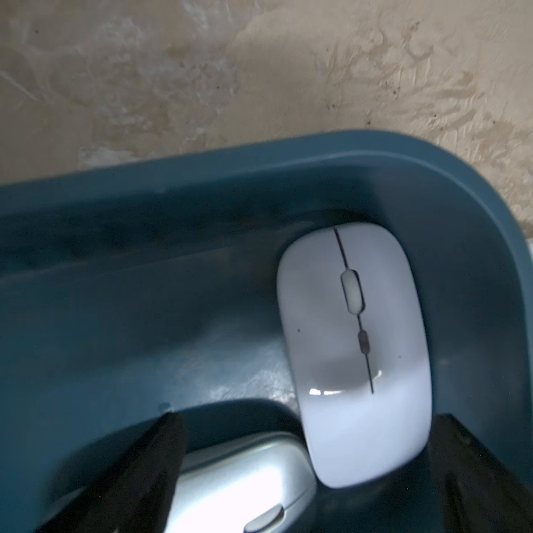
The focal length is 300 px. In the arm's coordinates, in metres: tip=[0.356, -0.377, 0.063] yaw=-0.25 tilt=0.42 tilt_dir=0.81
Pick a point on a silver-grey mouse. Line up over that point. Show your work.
Silver-grey mouse: pixel (244, 489)
Going straight down, the gripper lands at: (301, 399)
Error right in the image ≈ -0.022 m
Error up in the image ≈ -0.036 m
Image right, in the arm's axes = (cos(yaw), sin(yaw)) = (cos(-0.25), sin(-0.25)) = (0.969, -0.247)
Image up, in the arm's axes = (-sin(yaw), cos(yaw)) = (0.247, 0.969)
Move = error right × image right + error up × image up = -0.022 × (0.969, -0.247) + (-0.036) × (0.247, 0.969) = (-0.030, -0.029) m
New position = tip + move = (0.356, -0.377) + (-0.030, -0.029) = (0.326, -0.406) m
Distance to move = √((-0.030)² + (-0.029)²) = 0.042 m
Lined up to begin with (within 0.02 m)? 0.042 ≥ 0.02, so no
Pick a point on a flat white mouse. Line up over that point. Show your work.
Flat white mouse: pixel (352, 341)
Going straight down, the gripper lands at: (301, 399)
Error right in the image ≈ 0.020 m
Error up in the image ≈ 0.020 m
Image right, in the arm's axes = (cos(yaw), sin(yaw)) = (cos(-0.25), sin(-0.25)) = (0.969, -0.247)
Image up, in the arm's axes = (-sin(yaw), cos(yaw)) = (0.247, 0.969)
Move = error right × image right + error up × image up = 0.020 × (0.969, -0.247) + 0.020 × (0.247, 0.969) = (0.024, 0.014) m
New position = tip + move = (0.356, -0.377) + (0.024, 0.014) = (0.380, -0.363) m
Distance to move = √(0.024² + 0.014²) = 0.028 m
Lined up to begin with (within 0.02 m)? 0.028 ≥ 0.02, so no
